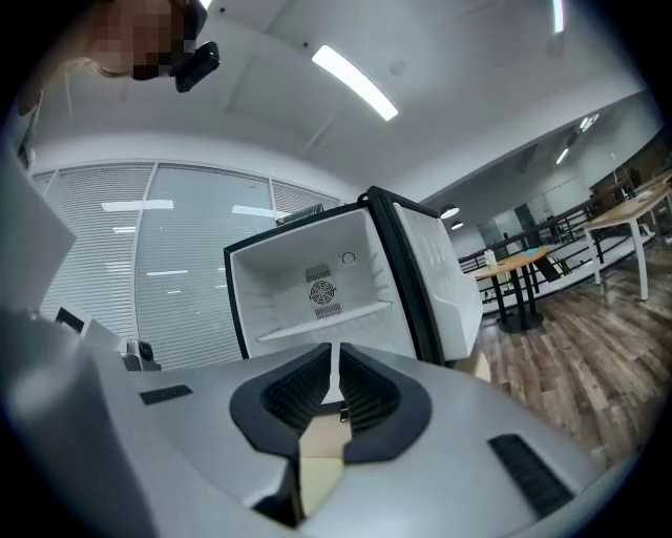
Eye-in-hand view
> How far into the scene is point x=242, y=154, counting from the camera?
Depth: 140 cm.
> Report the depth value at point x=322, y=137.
The depth is 213 cm.
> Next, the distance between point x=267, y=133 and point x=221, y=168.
About 113 cm.
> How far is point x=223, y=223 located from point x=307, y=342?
About 116 cm, straight-line.
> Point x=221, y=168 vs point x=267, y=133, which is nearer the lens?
Point x=221, y=168 is closer to the camera.
